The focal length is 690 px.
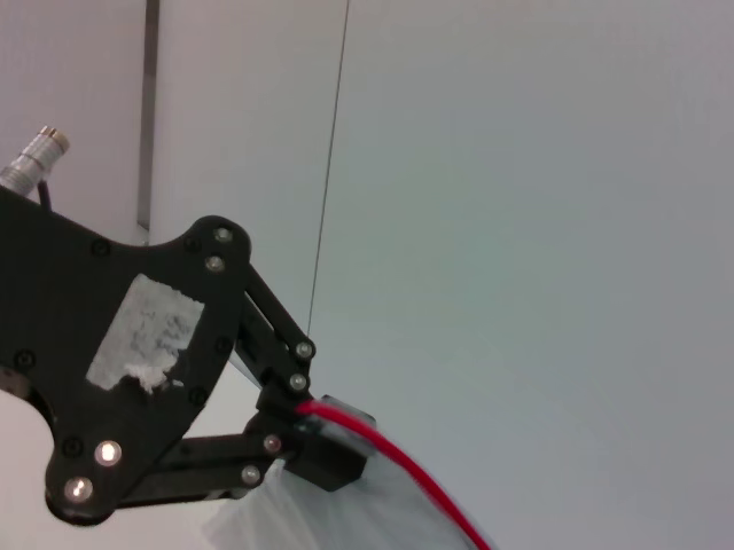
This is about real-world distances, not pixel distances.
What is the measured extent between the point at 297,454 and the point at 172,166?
28.67 inches

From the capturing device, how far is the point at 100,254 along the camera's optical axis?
0.151 meters

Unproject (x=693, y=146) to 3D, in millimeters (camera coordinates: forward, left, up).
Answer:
(325, -148, 61)

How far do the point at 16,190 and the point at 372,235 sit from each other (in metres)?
0.376

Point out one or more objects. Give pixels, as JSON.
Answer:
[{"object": "zipper", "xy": [410, 462]}, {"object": "bag", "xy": [311, 517]}]

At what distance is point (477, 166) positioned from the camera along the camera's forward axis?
43.6 cm

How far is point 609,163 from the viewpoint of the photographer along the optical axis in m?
0.361

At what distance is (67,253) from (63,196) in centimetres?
74.8

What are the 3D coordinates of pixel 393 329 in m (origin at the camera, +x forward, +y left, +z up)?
(0.519, -0.014, -0.040)

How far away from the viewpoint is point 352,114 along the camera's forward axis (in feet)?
1.746

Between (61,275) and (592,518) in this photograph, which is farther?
(592,518)

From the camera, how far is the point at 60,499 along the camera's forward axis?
0.436 feet

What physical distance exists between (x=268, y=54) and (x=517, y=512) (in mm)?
435

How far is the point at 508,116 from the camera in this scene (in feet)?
1.351

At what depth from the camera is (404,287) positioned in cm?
50.4

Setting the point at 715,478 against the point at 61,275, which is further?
the point at 715,478

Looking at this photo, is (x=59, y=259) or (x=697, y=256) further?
(x=697, y=256)

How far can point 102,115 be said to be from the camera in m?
0.837
